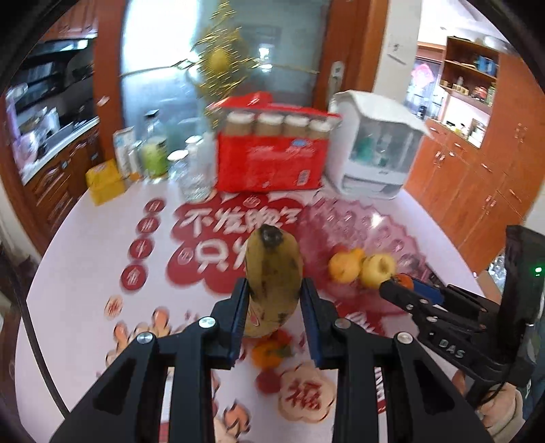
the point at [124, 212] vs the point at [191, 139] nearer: point at [124, 212]
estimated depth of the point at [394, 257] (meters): 0.38
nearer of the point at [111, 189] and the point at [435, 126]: point at [111, 189]
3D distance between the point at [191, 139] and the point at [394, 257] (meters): 0.59
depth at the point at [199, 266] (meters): 0.35
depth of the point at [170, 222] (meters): 0.42
